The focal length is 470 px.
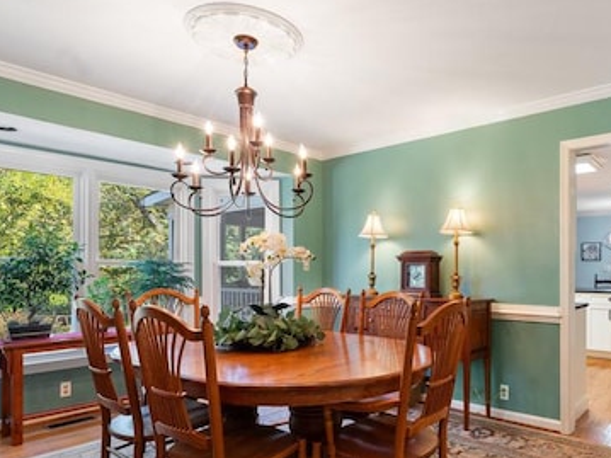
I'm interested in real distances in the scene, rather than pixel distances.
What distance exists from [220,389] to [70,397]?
2.85m

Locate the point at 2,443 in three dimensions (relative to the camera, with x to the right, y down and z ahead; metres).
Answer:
(-1.98, 1.45, 3.48)

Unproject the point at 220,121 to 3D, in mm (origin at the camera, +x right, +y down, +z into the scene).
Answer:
(-660, -879, 4184)

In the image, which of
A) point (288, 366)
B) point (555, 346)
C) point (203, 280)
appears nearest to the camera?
point (288, 366)

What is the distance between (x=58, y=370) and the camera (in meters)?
3.96

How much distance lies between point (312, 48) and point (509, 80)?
51.6 inches

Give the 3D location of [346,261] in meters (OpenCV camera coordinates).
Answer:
(0.44, 0.33, 4.68)

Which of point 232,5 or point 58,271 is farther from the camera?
point 58,271

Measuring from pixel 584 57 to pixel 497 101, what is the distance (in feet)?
2.64

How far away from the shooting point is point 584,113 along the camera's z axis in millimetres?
3042

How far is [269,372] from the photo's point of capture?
1.87m

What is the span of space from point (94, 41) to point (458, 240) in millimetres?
2723

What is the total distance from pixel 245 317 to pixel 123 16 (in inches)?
62.7

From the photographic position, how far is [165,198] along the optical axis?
15.7 ft

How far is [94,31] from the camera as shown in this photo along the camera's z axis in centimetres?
273

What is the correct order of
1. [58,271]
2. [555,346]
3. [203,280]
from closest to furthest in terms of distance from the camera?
1. [555,346]
2. [58,271]
3. [203,280]

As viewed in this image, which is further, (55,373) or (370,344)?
(55,373)

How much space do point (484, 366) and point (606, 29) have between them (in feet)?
8.07

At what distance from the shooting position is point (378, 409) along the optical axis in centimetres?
196

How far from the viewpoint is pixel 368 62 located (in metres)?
2.85

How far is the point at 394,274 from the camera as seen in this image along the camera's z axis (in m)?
4.26

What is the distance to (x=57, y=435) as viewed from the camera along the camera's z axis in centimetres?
357

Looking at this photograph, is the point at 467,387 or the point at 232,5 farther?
the point at 467,387
